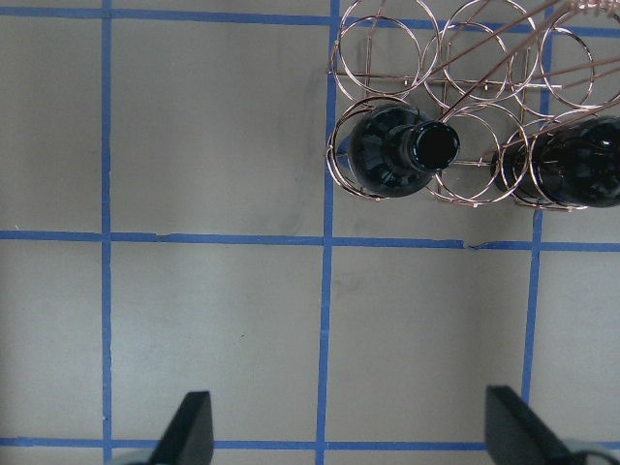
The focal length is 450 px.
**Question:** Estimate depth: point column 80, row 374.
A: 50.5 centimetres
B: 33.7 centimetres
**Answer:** A

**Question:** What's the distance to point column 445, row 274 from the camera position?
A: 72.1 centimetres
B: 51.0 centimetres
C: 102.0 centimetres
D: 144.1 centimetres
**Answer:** B

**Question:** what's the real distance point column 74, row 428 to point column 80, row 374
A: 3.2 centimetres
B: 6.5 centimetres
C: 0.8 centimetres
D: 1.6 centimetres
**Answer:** B

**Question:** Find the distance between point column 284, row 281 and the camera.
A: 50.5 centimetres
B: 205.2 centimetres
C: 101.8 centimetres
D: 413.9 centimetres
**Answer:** A

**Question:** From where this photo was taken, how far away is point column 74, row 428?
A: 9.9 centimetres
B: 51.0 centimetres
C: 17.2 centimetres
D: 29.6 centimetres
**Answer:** B

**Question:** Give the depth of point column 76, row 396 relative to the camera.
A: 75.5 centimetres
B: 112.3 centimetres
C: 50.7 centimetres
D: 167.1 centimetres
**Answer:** C

